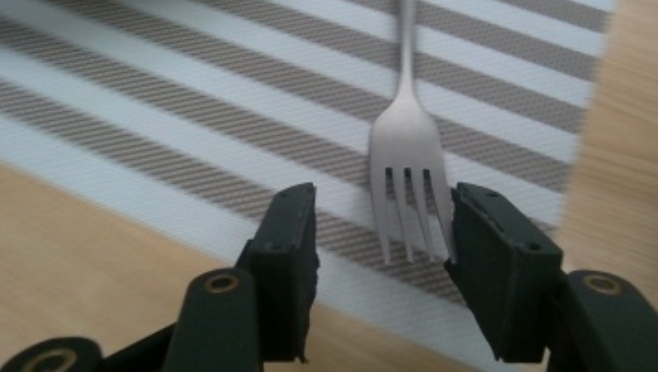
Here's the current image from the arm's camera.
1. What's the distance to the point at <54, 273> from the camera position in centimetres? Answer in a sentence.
The range from the camera to the point at <54, 273> is 12.4 centimeters.
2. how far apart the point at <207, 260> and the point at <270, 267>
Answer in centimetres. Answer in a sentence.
The distance separating the point at <207, 260> and the point at <270, 267> is roughly 6.0 centimeters.
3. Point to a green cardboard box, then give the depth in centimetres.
This photo doesn't show any green cardboard box.
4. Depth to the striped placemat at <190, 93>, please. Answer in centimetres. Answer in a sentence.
The estimated depth of the striped placemat at <190, 93> from the camera is 14.4 centimeters.
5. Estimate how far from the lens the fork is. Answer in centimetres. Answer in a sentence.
The fork sits 13.2 centimeters from the camera.
